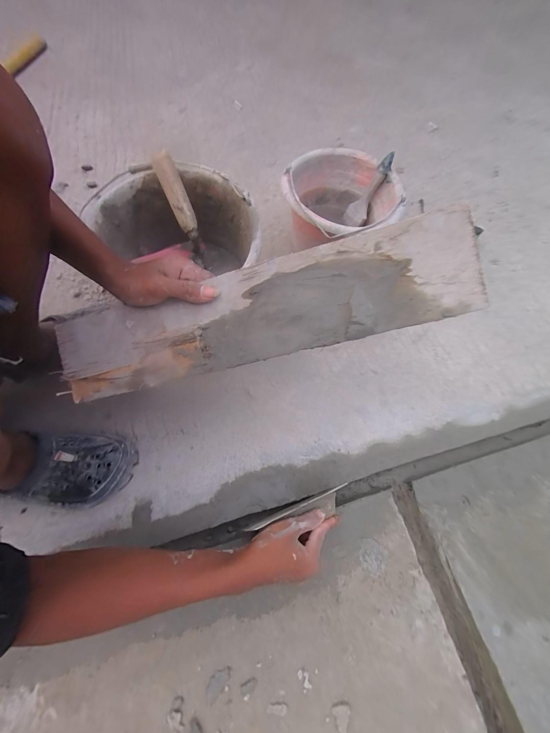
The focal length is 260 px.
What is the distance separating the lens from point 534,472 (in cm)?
47.3

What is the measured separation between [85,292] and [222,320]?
460 millimetres

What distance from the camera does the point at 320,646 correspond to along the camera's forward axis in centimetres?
36.0

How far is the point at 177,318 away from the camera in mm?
308

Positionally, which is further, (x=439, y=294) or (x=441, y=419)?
(x=441, y=419)

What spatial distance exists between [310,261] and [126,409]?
0.41 m

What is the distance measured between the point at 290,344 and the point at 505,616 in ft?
1.66

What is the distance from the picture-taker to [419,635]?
0.37 m

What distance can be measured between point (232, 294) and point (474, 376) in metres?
0.55

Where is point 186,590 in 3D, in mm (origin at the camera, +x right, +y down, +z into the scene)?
(-100, 254, 295)

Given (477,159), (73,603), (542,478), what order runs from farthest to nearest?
1. (477,159)
2. (542,478)
3. (73,603)

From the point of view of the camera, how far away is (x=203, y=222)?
20.68 inches

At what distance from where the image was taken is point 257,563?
0.31m

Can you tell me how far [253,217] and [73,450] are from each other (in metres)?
0.46

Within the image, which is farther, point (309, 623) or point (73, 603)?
point (309, 623)

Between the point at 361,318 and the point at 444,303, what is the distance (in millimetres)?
95

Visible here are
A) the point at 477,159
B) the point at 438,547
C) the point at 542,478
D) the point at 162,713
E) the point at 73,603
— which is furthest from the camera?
the point at 477,159

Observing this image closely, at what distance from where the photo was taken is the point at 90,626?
0.897 ft

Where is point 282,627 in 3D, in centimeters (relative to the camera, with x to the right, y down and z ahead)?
(1.1, 36.7, 36.7)

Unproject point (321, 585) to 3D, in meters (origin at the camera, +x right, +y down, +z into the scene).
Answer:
(0.070, 0.328, 0.390)

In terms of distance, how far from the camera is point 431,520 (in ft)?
1.41

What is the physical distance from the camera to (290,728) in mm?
321

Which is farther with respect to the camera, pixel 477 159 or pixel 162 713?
pixel 477 159
